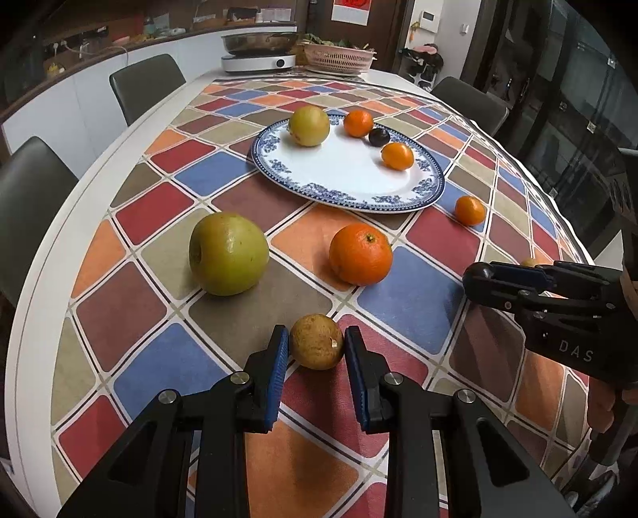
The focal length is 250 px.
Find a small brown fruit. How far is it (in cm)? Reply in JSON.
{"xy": [316, 341], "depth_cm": 10.7}
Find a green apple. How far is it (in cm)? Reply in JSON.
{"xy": [228, 253], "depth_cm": 11.7}
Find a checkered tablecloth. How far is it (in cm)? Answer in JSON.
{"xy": [411, 295], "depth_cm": 16.1}
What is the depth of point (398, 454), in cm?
4.8
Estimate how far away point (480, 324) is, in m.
0.151
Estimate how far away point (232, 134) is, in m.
0.274
